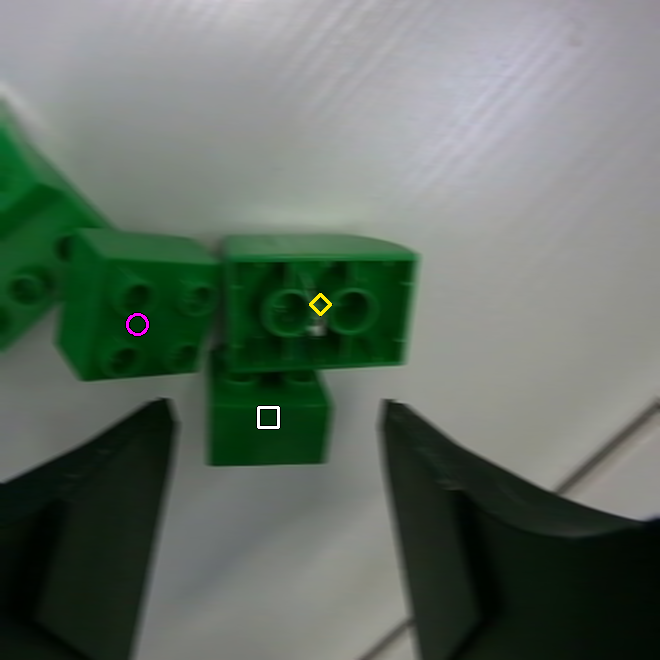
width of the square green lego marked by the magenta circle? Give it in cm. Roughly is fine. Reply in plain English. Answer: 3 centimetres, roughly.
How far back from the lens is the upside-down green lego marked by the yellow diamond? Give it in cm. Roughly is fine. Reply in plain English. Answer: 14 centimetres.
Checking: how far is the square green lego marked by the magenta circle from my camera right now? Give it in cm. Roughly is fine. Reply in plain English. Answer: It's about 13 centimetres away.
